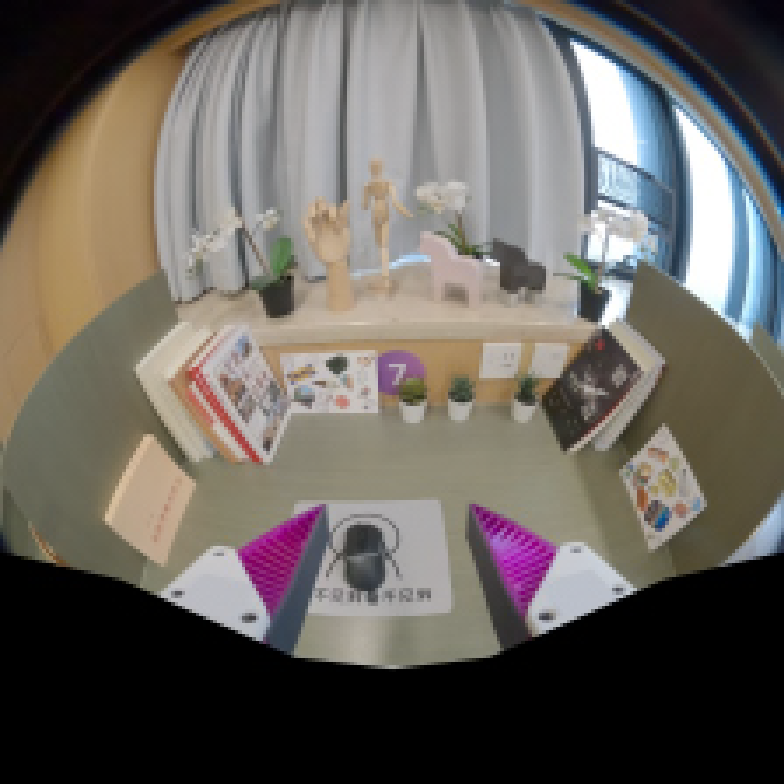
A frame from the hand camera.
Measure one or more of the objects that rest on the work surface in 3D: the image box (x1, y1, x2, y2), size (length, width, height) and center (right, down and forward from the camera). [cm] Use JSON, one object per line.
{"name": "small potted succulent", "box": [399, 378, 427, 424], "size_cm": [5.2, 4.1, 9.1], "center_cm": [4.1, 2.4, 63.9]}

